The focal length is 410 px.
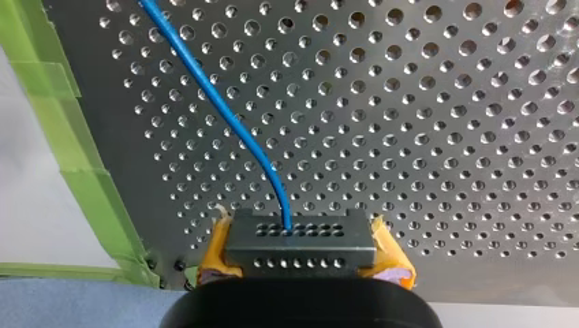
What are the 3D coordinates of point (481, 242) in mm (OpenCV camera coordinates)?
(148, 52, 321)

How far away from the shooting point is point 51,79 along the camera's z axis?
0.923ft

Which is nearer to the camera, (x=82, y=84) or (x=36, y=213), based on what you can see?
(x=82, y=84)

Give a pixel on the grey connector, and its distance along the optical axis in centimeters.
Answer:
[301,237], 11.5 centimeters

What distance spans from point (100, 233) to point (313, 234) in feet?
1.06

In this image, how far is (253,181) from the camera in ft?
1.03

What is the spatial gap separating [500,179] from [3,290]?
524 mm

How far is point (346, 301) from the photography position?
0.08m

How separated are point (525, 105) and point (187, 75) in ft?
0.69

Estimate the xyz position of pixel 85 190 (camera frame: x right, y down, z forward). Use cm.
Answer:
(-17.3, 1.3, 34.7)

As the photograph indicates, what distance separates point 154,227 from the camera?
0.37 metres

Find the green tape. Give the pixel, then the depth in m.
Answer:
(82, 157), 0.324 m

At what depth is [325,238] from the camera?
0.376 ft

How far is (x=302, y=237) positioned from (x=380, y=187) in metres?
0.20

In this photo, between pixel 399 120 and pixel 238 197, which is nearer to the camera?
pixel 399 120

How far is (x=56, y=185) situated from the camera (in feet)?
1.15

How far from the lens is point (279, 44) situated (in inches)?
9.57

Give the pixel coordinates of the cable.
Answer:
(226, 114)

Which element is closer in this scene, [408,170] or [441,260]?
[408,170]

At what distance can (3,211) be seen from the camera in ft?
1.27
